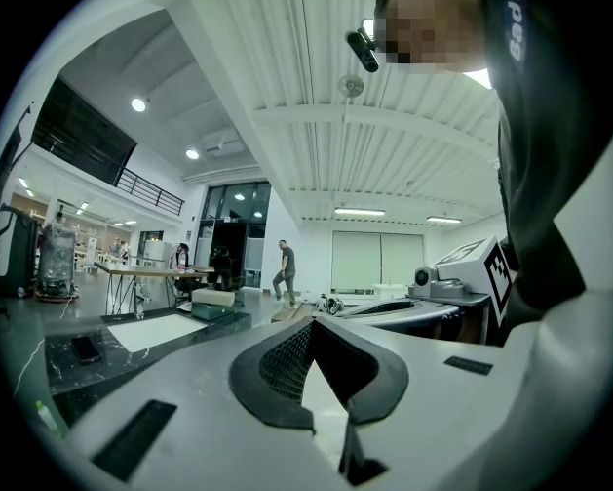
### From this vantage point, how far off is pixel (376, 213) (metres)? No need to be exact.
approximately 3.3 m

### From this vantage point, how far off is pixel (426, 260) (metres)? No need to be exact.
approximately 4.4 m

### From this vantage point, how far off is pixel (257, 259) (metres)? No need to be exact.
approximately 5.1 m

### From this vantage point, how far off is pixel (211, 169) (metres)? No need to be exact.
approximately 5.3 m

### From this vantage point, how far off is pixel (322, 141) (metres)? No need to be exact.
approximately 1.8 m

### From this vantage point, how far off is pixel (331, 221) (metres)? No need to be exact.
approximately 5.0 m

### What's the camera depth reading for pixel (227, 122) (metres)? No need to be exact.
approximately 3.3 m

